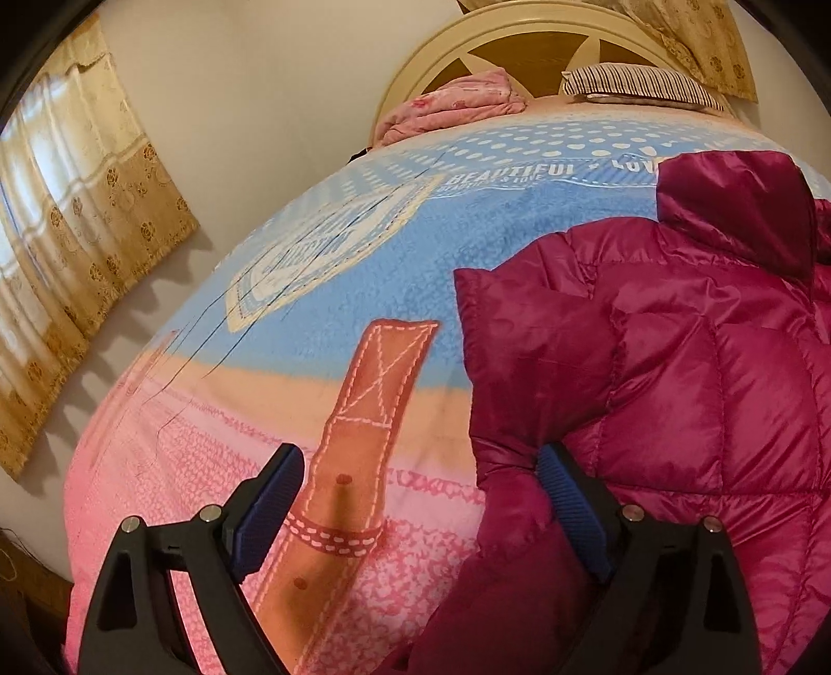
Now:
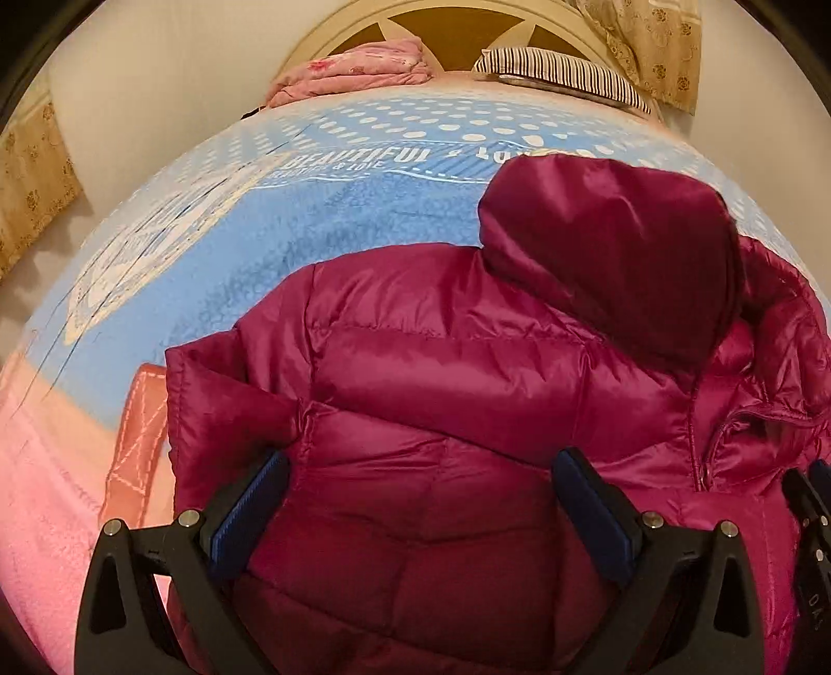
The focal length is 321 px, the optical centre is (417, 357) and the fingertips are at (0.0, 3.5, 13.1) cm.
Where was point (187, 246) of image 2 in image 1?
[383, 240]
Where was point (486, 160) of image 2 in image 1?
[623, 169]
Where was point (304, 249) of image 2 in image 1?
[517, 232]
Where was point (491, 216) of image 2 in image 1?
[668, 196]
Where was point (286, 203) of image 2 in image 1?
[476, 205]
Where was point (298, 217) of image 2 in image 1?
[496, 213]
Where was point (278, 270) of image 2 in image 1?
[501, 246]
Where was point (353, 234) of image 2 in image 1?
[553, 223]
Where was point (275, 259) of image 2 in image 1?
[495, 239]
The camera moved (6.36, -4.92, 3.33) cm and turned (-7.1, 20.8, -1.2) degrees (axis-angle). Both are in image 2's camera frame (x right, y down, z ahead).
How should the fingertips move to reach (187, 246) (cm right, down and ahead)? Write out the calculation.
Match in image 1: (383, 240)
Lens distortion: too large to triangulate
Depth by eye ~ 20.3 cm
Right of the camera ~ -18.9 cm
Down from the camera ~ -9.1 cm
Offset = (right, down, depth) - fingertips = (-18.9, -9.1, 20.3) - (0.0, 3.5, 13.1) = (-18.9, -12.6, 7.2) cm
Is that point where the fingertips would close? no
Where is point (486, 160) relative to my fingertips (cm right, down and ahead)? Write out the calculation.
Match in image 1: (623, 169)
Lens distortion: too large to triangulate
Depth by eye ~ 25.0 cm
Right of the camera ~ 6.4 cm
Down from the camera ~ -18.2 cm
Offset = (right, down, depth) - fingertips = (6.4, -18.2, 25.0) - (0.0, 3.5, 13.1) = (6.4, -21.7, 11.9) cm
Is that point where the fingertips would close? no
